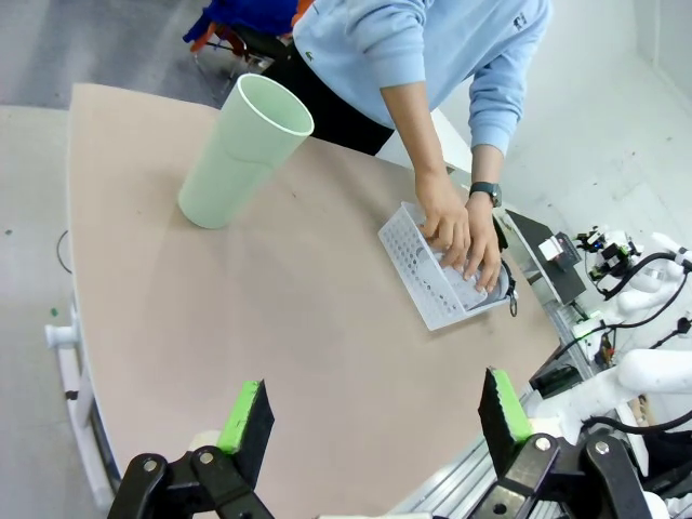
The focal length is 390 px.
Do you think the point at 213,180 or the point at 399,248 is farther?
the point at 399,248

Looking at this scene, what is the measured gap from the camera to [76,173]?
335 millimetres

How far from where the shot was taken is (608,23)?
2.222 meters

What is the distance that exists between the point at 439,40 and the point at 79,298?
73.2 centimetres

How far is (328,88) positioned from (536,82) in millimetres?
2786

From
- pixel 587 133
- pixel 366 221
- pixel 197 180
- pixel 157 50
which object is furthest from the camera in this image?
pixel 587 133

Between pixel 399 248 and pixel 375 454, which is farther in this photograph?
pixel 399 248

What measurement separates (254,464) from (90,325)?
246 millimetres

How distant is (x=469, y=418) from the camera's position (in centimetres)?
54.3

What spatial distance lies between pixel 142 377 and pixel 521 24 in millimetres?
892

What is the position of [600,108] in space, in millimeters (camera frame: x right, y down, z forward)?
(2390, -1476, 2935)

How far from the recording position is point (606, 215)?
292.1 centimetres

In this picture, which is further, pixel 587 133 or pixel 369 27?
pixel 587 133

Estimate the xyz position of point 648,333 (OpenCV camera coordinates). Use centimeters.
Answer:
(250.1, 56.5, 253.4)

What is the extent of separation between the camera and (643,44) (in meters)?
2.445

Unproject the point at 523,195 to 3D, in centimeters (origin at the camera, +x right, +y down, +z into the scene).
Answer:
(168.5, -66.9, 343.1)

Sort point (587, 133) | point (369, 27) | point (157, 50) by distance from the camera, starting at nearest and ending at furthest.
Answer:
1. point (369, 27)
2. point (157, 50)
3. point (587, 133)

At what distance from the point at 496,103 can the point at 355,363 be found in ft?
2.084

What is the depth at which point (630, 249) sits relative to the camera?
869 mm

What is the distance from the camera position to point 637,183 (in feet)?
8.967

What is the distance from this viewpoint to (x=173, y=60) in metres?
2.014

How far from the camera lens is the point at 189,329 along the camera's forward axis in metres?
0.342

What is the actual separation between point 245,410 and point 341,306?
1.256ft
